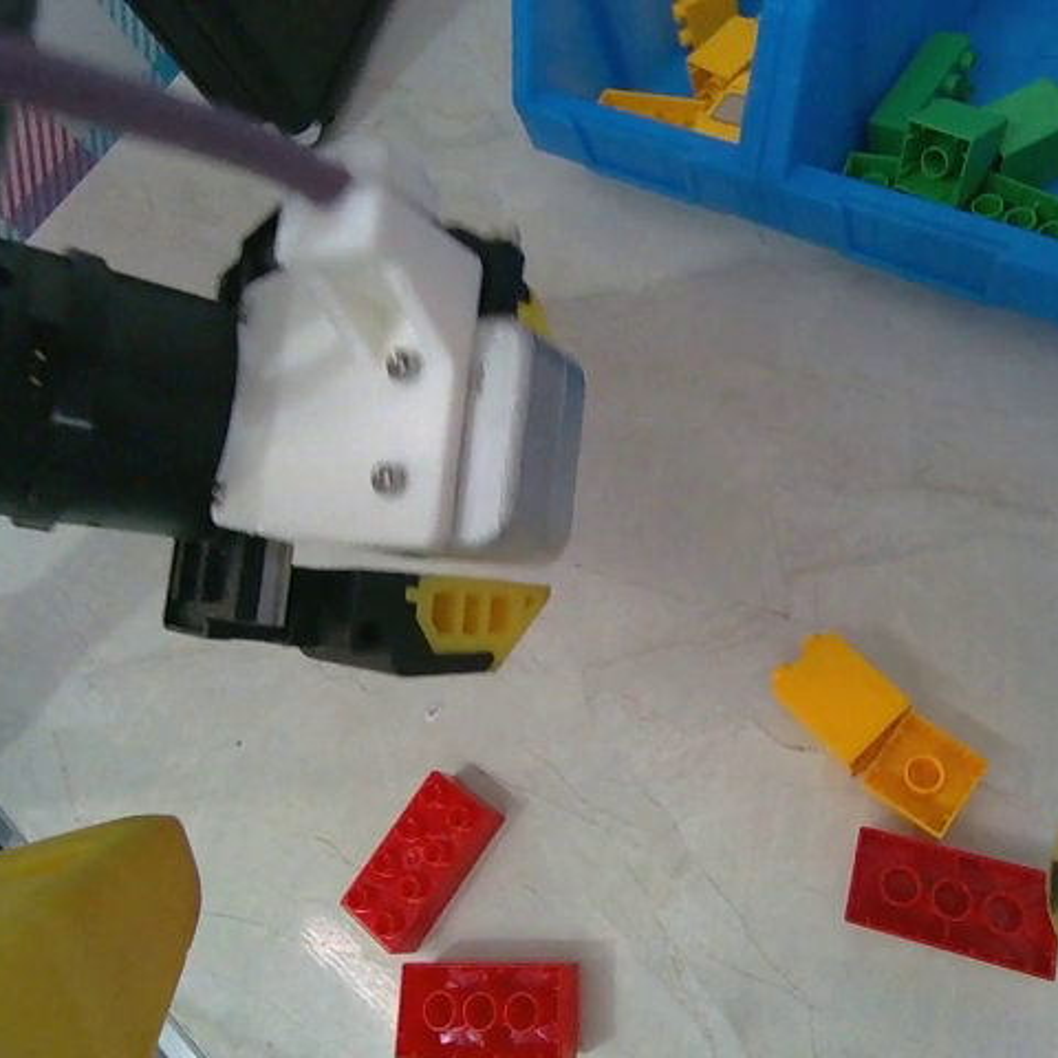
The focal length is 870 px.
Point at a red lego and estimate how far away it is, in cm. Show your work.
Position in the image: (948, 902)
Opposite edges: (945, 950), (970, 851)
Size in pixels = sqrt((970 - 945)**2 + (950 - 851)**2) = 102 px
Actual size ~ 3.2 cm
Depth = focal length * actual size / size in pixels = 870 * 3.2 / 102 = 27.3 cm
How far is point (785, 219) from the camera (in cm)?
39.8
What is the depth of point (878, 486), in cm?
36.9
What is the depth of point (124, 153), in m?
0.64
